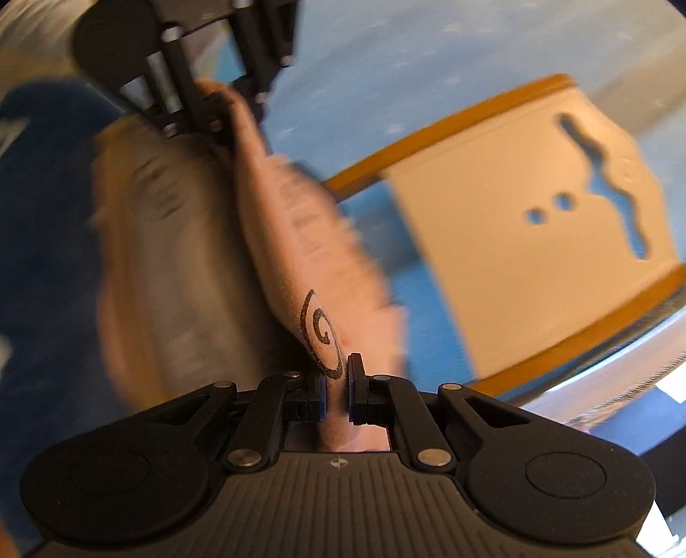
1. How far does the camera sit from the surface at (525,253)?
approx. 36.0 centimeters
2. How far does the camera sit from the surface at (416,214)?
approx. 41.8 centimeters
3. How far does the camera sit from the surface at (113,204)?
approx. 13.3 centimeters
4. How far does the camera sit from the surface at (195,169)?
approx. 14.6 centimeters
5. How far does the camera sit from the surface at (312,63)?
approx. 47.5 centimeters
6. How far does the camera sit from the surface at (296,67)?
approx. 48.3 centimeters
